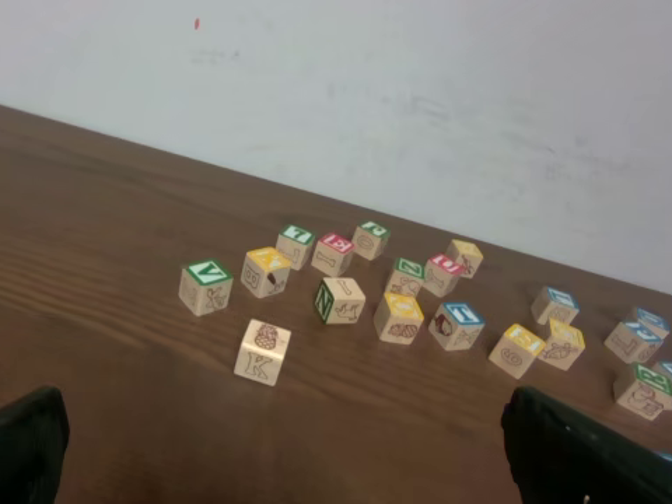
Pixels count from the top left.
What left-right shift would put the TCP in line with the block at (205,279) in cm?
left: 5.9
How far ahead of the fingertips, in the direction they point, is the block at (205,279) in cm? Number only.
23.6
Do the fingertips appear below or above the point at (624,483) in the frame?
above
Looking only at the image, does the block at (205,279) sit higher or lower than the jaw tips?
higher
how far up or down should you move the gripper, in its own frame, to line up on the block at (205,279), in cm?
down: 10.1
